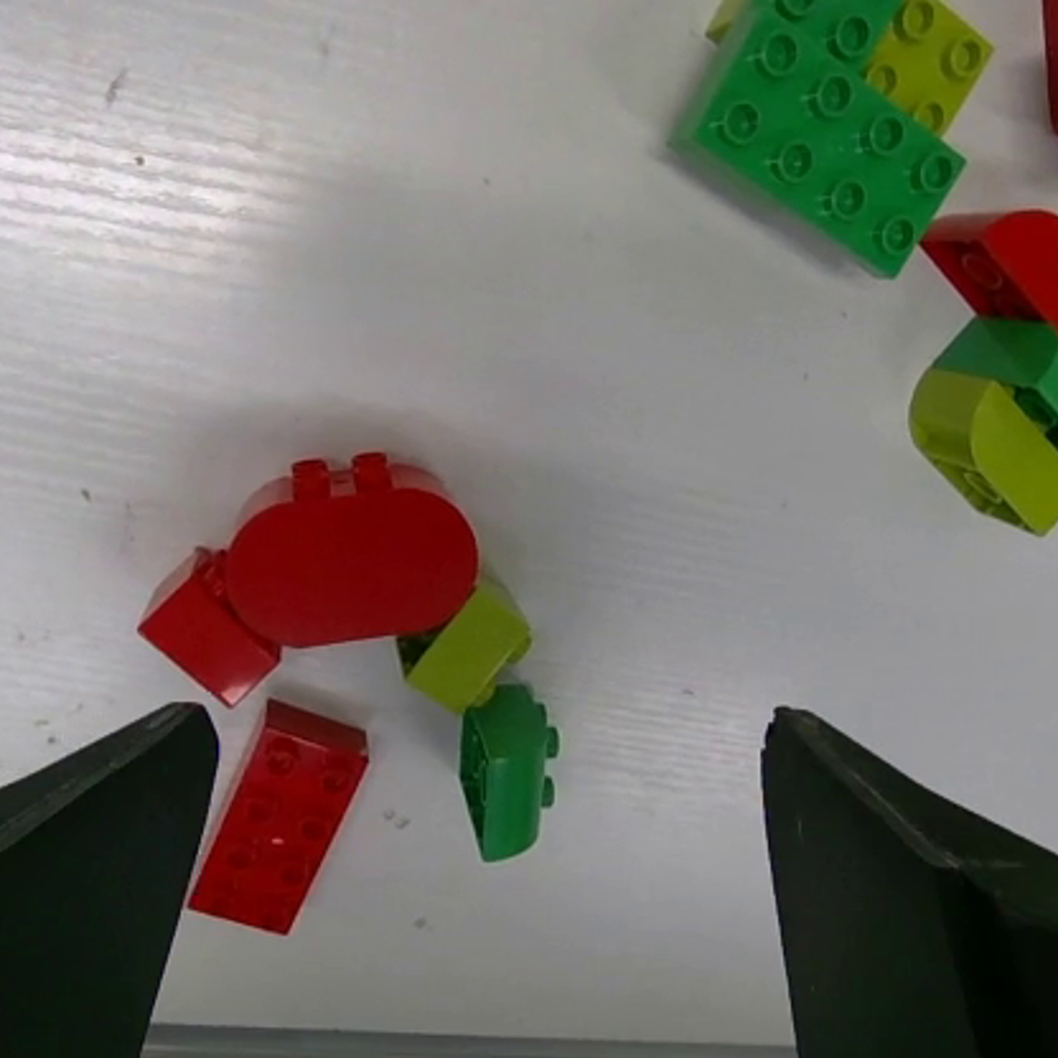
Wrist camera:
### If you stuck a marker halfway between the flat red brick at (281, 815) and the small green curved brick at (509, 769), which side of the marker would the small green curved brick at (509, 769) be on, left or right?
right

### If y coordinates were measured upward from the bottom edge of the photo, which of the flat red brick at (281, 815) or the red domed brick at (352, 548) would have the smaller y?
the flat red brick

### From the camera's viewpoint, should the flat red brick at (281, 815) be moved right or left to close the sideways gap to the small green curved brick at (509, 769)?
right

